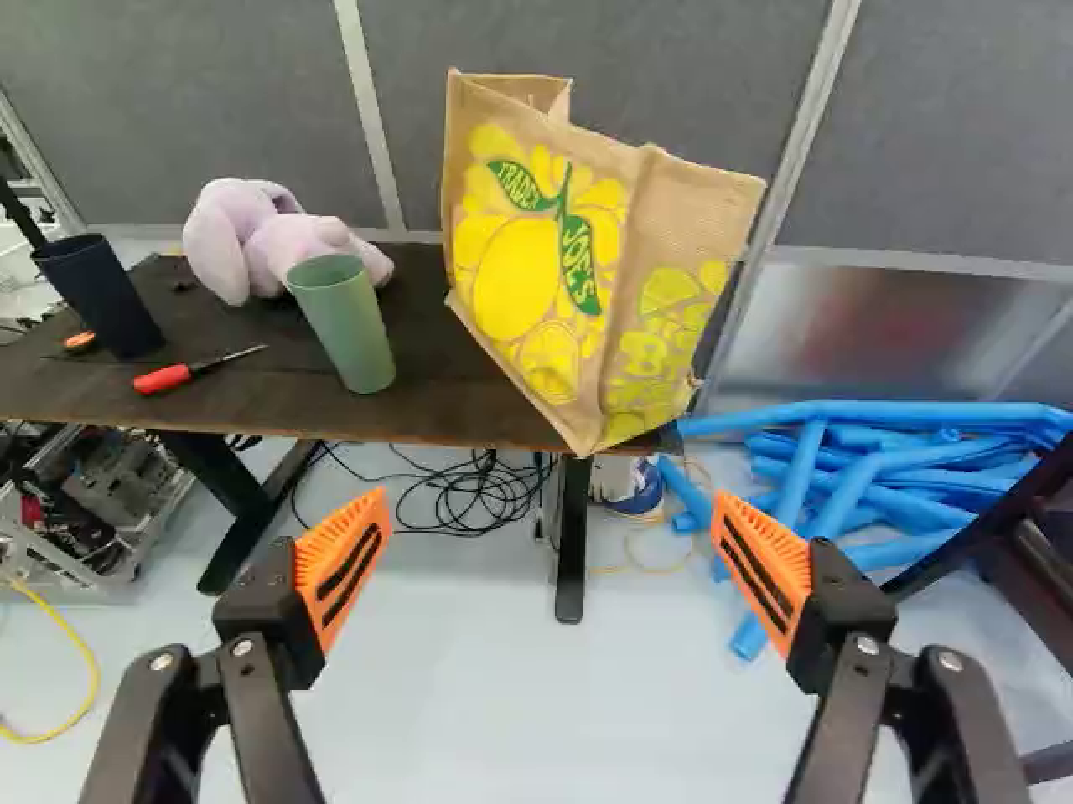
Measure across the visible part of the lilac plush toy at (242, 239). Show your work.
Physical size: about 24.6 cm
Endpoints: (183, 247), (346, 226)
Size in the image = sqrt((346 - 183)^2 + (247 - 226)^2) = 164 px
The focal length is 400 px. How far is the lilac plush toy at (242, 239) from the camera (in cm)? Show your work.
Distance from the camera = focal length * physical size / size in the image = 400 * 24.6 / 164 = 60.0 cm
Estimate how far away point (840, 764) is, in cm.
7.9
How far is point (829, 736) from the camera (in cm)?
8.4
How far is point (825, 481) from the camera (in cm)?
108.9
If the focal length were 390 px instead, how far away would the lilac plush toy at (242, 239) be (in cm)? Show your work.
Distance from the camera = focal length * physical size / size in the image = 390 * 24.6 / 164 = 58.5 cm
